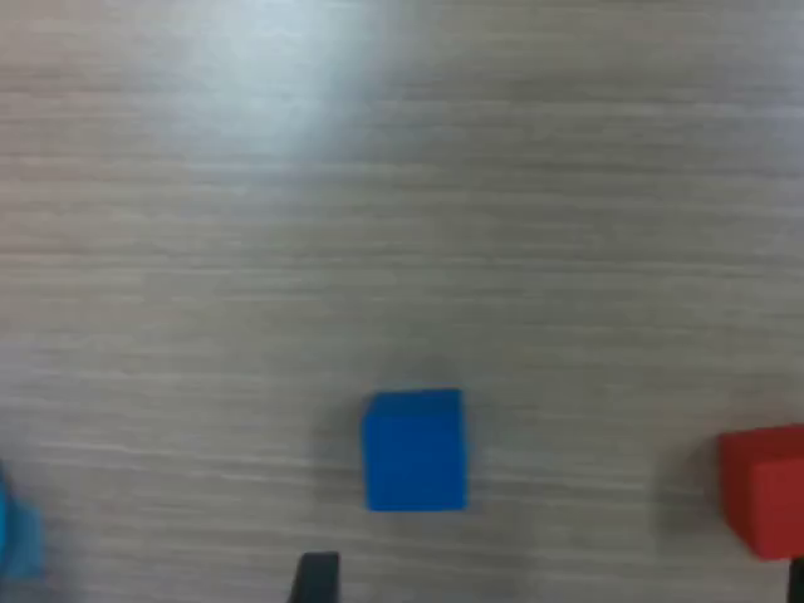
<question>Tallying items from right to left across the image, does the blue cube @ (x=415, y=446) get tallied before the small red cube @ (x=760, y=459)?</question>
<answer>no</answer>
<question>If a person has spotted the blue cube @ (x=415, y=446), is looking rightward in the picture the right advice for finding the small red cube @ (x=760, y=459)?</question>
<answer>yes</answer>
